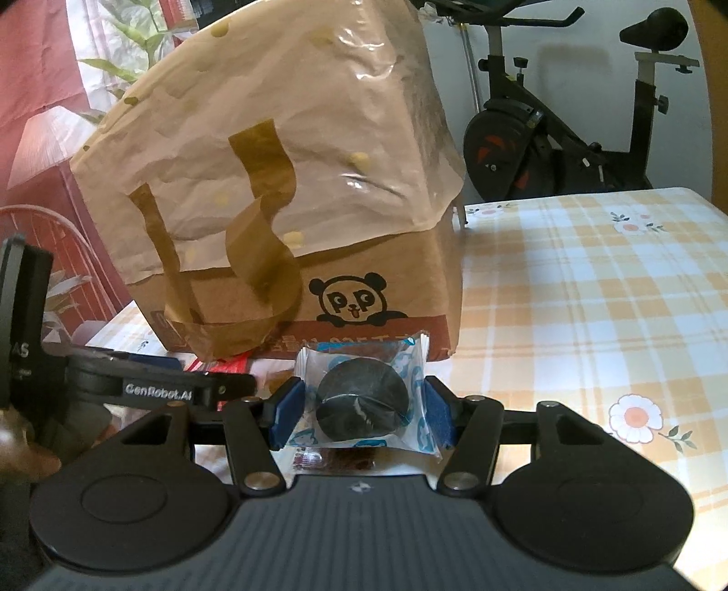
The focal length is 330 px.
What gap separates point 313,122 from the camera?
0.438 ft

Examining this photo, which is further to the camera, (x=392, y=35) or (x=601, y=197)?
(x=601, y=197)

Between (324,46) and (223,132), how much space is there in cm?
6.9

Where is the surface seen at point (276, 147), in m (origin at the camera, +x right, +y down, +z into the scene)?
(-0.040, -0.072, 0.146)

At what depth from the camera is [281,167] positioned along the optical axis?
5.97 inches

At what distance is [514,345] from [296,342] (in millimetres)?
140

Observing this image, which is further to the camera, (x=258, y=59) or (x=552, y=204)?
(x=552, y=204)

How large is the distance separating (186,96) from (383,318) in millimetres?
166

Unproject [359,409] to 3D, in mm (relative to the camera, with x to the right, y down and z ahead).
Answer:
(-1, 41, 123)

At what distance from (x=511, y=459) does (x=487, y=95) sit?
5.492 feet

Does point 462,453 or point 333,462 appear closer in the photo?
point 462,453

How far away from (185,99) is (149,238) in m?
0.117

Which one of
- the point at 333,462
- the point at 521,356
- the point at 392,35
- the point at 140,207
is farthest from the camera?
the point at 140,207

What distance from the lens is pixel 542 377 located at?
0.527ft

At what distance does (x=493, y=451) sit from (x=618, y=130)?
4.498 feet

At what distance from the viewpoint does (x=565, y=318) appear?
189mm

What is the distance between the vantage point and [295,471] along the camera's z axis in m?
0.146

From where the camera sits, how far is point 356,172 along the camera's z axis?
14.3 centimetres

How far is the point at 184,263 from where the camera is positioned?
0.680 ft

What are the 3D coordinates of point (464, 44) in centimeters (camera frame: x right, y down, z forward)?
(49.3, -121.9, 122.0)

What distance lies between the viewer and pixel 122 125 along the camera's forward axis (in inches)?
6.28

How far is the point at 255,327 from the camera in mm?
210

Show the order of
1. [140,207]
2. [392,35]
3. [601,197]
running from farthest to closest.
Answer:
[601,197] → [140,207] → [392,35]
